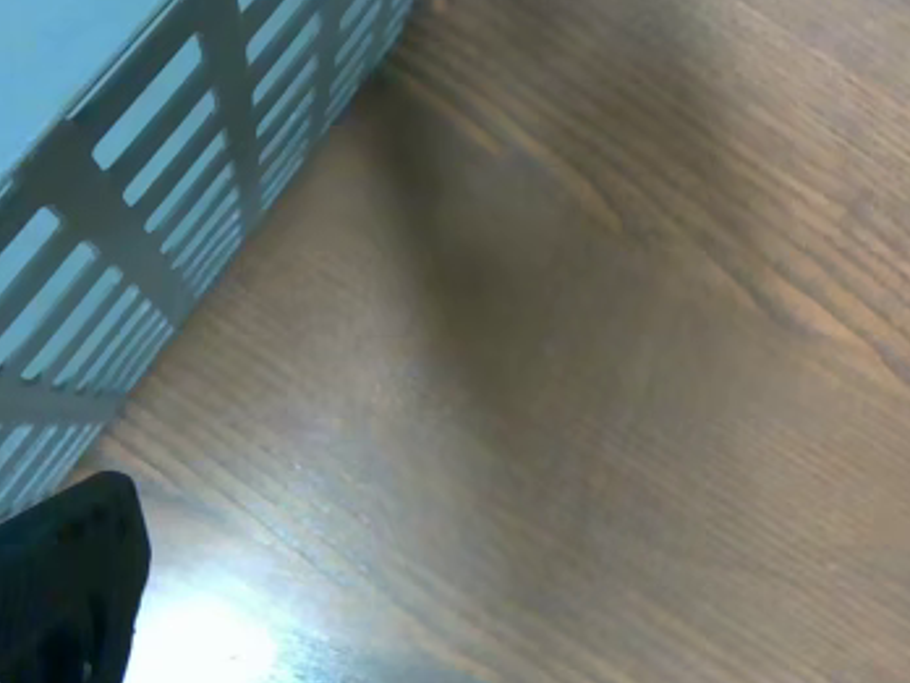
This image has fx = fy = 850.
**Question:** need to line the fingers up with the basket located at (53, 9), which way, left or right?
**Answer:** Left.

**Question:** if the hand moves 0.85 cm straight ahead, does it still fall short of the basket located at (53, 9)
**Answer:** Yes.

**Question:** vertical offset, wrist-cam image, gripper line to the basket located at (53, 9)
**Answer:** Up 5.3 cm.

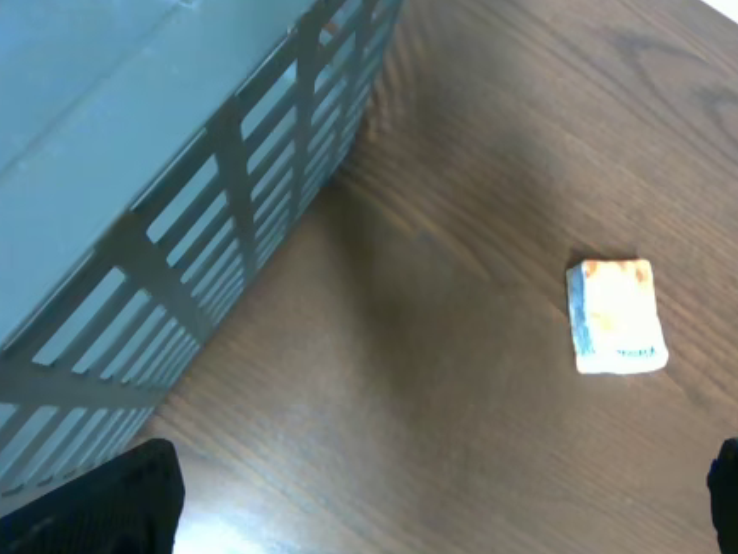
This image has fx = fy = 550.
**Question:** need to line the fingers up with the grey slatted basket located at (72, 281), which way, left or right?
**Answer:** Left.

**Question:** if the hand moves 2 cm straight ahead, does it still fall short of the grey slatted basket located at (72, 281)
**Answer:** Yes.

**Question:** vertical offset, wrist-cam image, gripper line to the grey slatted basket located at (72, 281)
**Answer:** Up 2.1 cm.

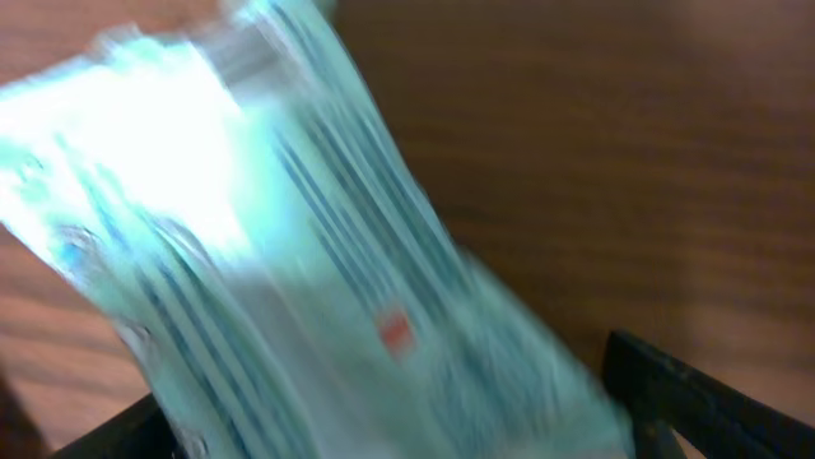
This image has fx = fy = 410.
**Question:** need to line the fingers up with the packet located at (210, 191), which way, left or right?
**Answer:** Left.

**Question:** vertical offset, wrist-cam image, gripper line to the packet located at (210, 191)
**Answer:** Up 4.3 cm.

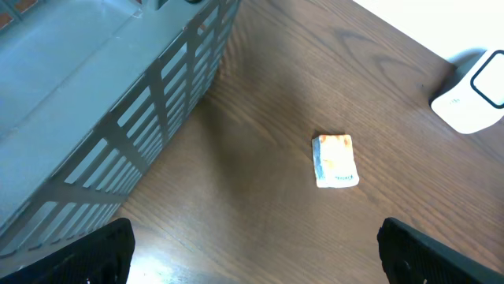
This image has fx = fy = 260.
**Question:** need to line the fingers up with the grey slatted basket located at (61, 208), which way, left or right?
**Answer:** Left.

